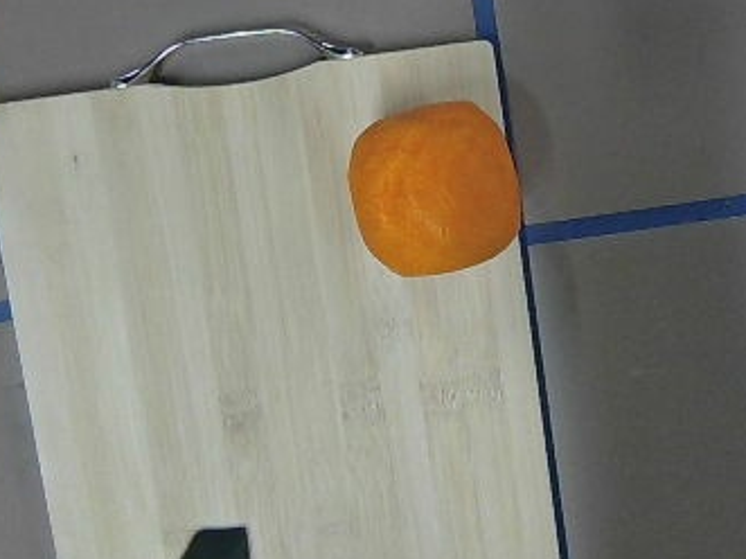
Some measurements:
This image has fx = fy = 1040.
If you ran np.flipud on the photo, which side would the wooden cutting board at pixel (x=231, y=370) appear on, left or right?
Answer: Left
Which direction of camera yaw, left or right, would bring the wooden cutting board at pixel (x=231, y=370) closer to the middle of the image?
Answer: Left
